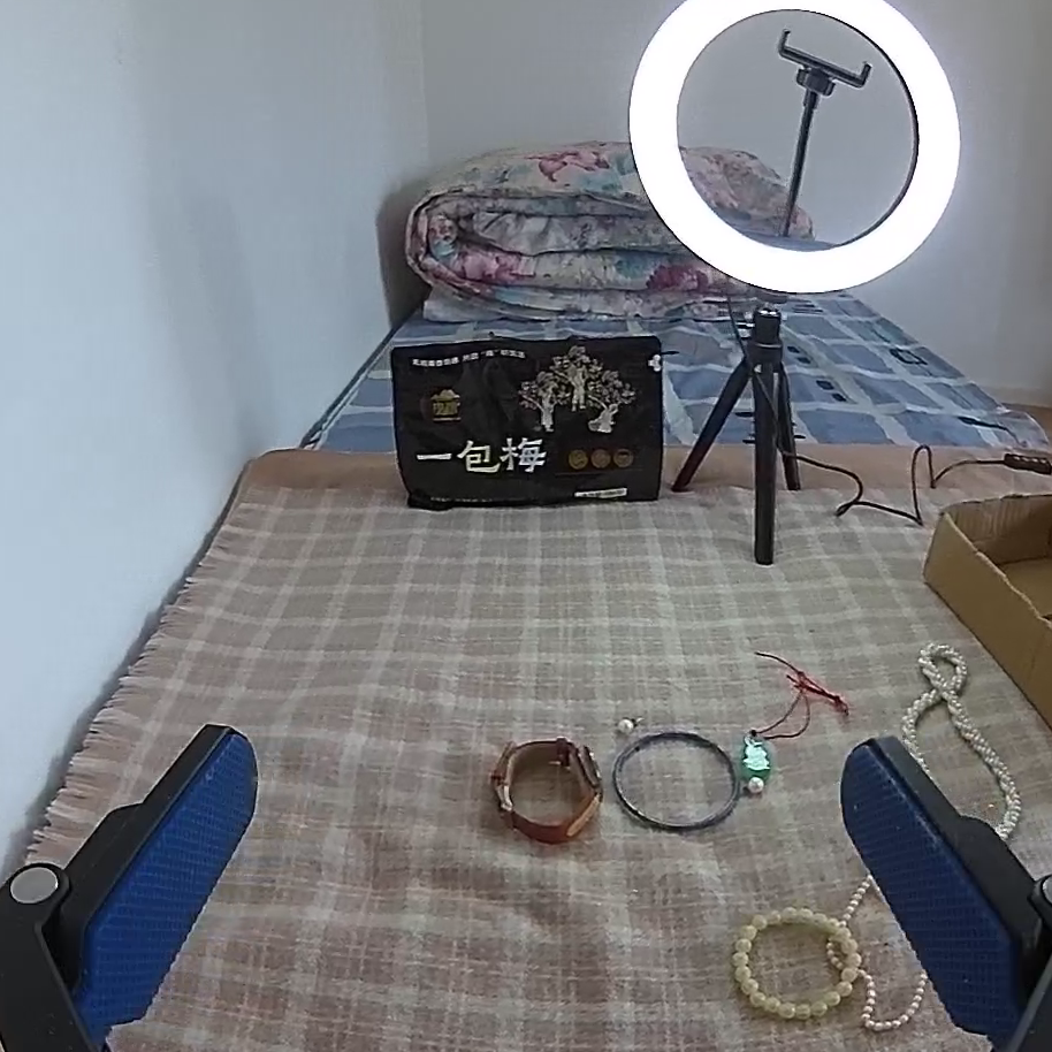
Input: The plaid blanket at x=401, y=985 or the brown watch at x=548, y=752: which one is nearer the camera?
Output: The plaid blanket is the nearer one.
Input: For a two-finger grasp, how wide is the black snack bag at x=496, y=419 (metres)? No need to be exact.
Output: roughly 0.14 metres
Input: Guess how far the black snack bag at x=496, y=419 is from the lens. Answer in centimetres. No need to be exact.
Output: Roughly 61 centimetres.
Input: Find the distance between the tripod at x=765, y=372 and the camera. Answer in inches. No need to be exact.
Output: Somewhere near 22 inches.
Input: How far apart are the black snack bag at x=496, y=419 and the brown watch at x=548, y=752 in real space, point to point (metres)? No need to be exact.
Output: About 0.32 metres, straight-line.
